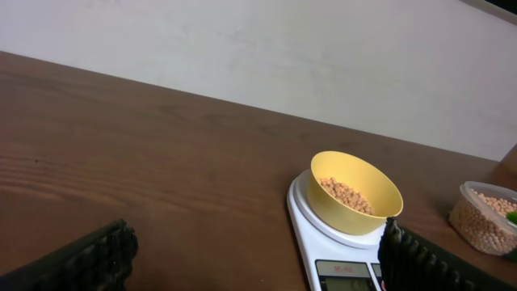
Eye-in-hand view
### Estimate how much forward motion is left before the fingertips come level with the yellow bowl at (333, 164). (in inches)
Still 9.8 in.

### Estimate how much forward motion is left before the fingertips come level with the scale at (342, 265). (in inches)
Still 5.0 in.

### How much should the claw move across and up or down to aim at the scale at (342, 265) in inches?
3.5 in to the right and 6.7 in down, roughly.

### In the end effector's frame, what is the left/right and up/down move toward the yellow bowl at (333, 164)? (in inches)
To center the yellow bowl at (333, 164) on the tool axis, the gripper moves 4.0 in to the right and 4.5 in down.

